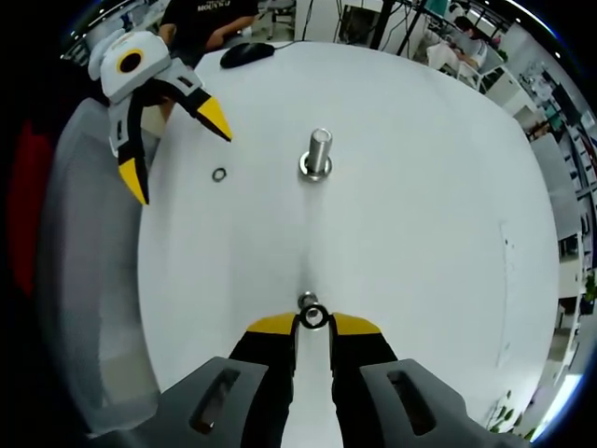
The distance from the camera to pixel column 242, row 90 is 9.8 inches.
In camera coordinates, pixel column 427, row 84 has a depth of 11.7 inches.
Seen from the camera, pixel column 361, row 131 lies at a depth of 9.5 inches.
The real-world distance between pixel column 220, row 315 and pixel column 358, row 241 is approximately 6.6 inches.
